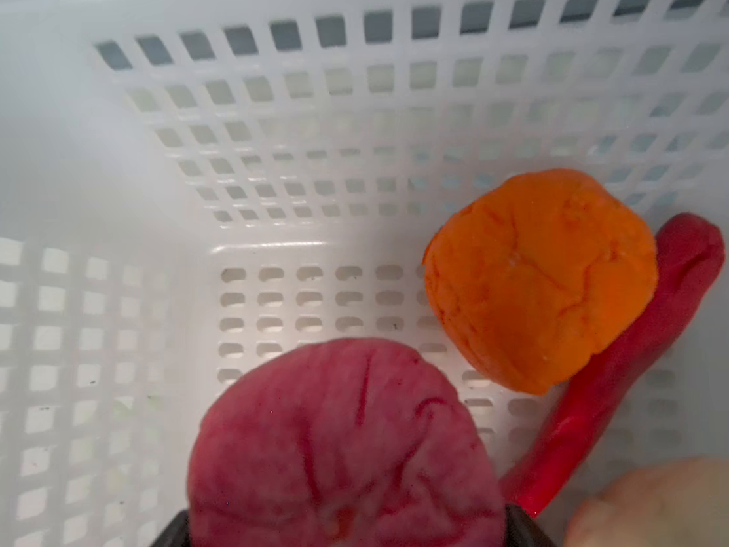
How much distance separates the camera from the red chili near (616,384)? In centimeters, please. Roughly is fine. Answer: 14
How much distance separates the camera from point (332,240)? In centimeters, please. Roughly is fine. Answer: 18
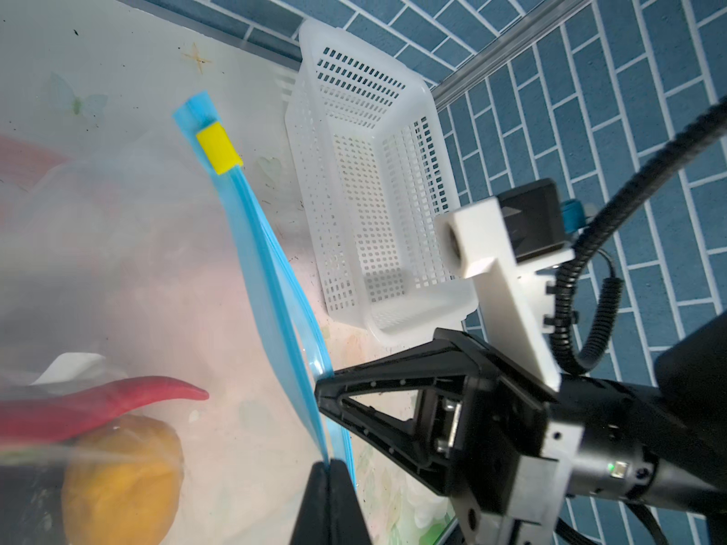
How much distance separates the camera from the white perforated basket near (374,165)? In centimeters, please. Roughly is fine. Answer: 55
How much distance separates the camera from point (627,33)? In centimeters, please. Roughly is fine. Answer: 54
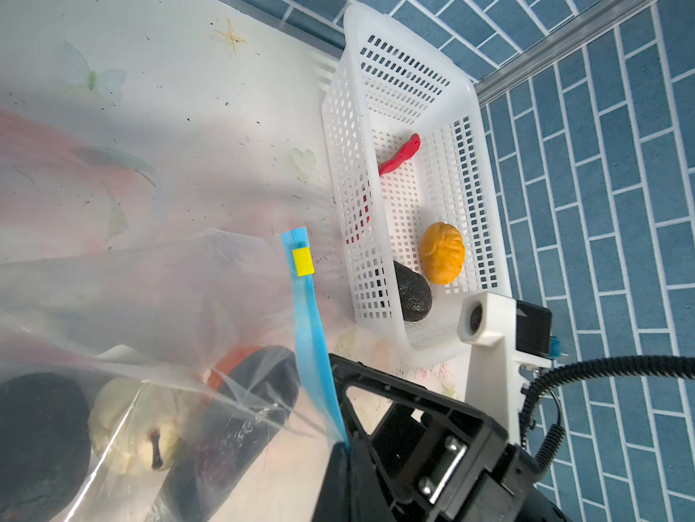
How much distance separates the camera from the chili near (401,156)? In centimeters, please. Roughly is fine. Answer: 44
How much distance separates the camera from point (630,202)? In centimeters, please. Roughly is fine. Answer: 48
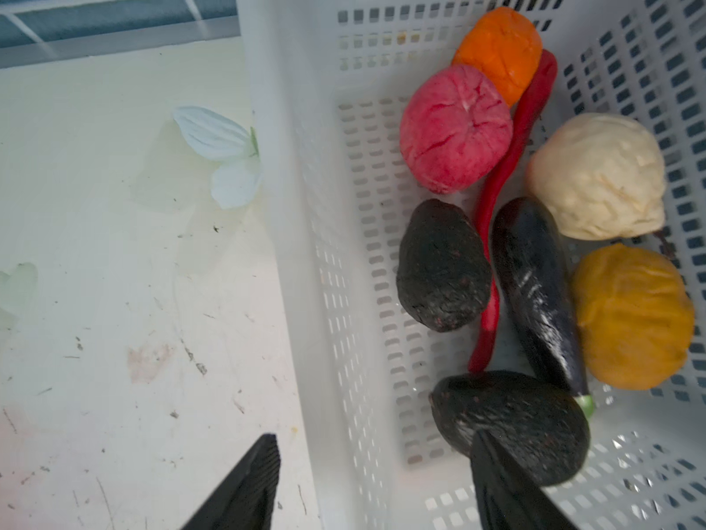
How much distance separates the camera from the food near (455,128)? In centimeters, please. Roughly is fine. Answer: 17
How much distance separates the camera from point (684,110)? In centimeters, please. Roughly is fine. Answer: 18
